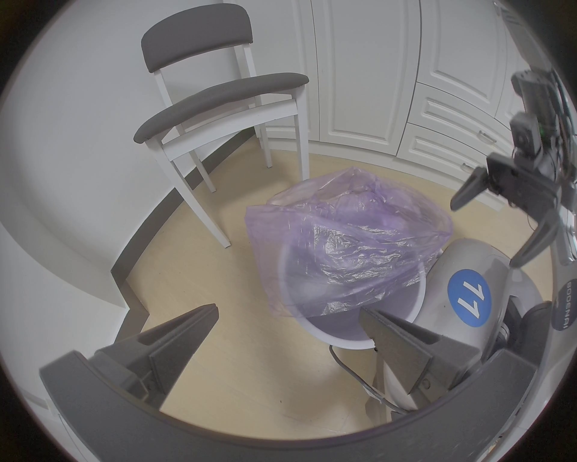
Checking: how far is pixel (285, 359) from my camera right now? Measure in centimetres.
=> Approximately 33.1 cm
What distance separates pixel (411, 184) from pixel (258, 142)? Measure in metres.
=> Approximately 0.978 m
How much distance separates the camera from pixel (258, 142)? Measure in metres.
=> Approximately 0.992 m
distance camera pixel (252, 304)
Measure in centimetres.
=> Approximately 42.6 cm
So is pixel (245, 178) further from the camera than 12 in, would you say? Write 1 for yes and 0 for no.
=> 1
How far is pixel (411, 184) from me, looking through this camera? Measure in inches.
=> Approximately 24.5 in
